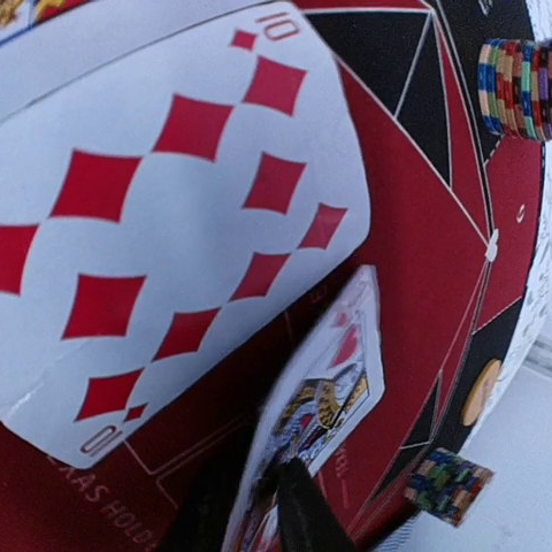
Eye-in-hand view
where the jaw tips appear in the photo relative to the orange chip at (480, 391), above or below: Below
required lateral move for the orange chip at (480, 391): Right
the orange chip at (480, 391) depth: 20.9 centimeters
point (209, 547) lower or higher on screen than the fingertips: Lower
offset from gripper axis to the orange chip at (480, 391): 14.6 centimeters to the right / 6.9 centimeters down
